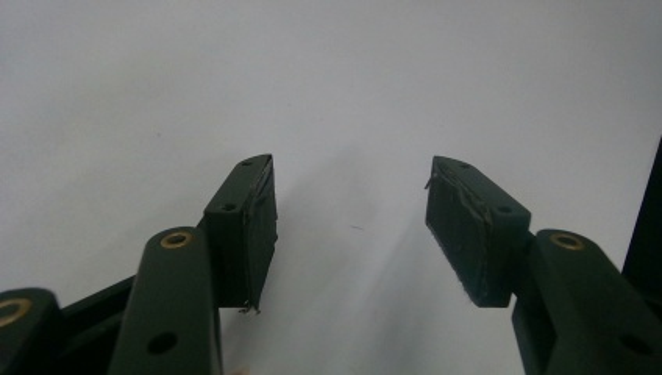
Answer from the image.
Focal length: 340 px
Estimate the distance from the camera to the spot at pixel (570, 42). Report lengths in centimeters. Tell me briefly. It's 19.8 cm away.
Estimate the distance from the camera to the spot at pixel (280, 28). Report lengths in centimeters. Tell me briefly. It's 15.8 cm away.
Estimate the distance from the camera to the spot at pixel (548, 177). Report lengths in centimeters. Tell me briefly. It's 16.1 cm away.
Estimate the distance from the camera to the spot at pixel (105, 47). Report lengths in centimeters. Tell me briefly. It's 13.8 cm away.
